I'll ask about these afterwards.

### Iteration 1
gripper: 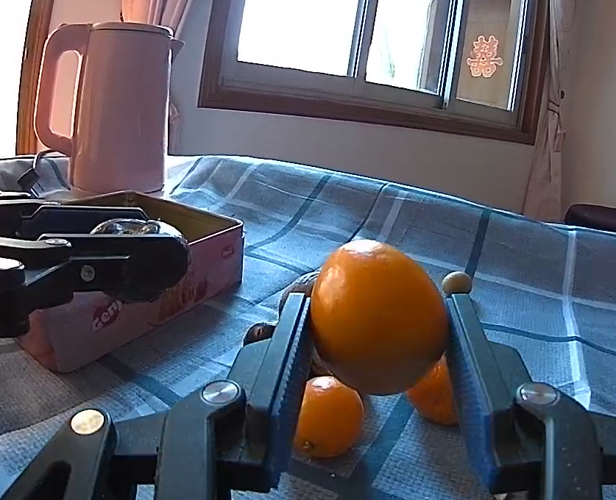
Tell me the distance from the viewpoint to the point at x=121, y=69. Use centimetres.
50
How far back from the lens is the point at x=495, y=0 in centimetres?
194

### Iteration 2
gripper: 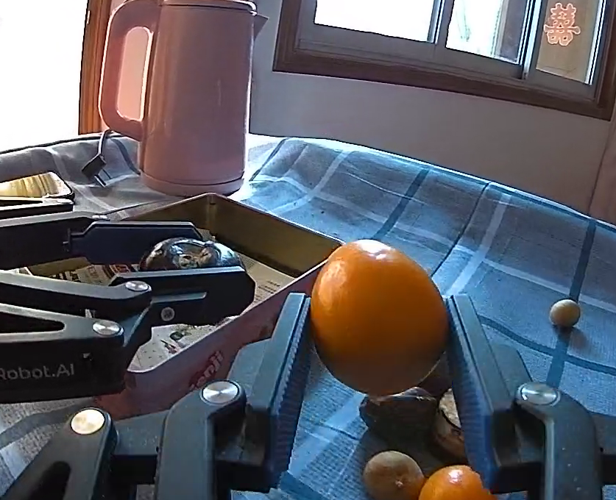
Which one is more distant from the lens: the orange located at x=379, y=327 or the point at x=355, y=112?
point at x=355, y=112
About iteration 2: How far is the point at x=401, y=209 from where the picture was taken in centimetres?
49

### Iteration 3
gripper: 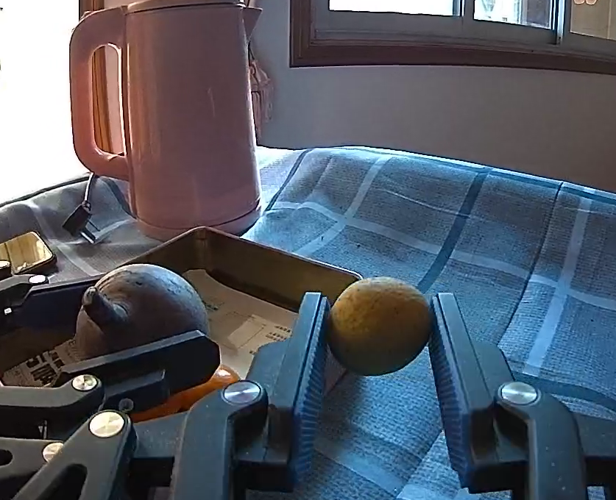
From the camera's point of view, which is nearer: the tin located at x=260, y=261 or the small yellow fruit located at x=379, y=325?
small yellow fruit
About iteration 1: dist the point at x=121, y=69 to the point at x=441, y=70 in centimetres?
171
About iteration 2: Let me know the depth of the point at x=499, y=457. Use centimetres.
7
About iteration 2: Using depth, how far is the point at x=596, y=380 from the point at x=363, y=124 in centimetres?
125
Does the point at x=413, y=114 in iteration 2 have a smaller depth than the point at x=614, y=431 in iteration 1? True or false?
False.
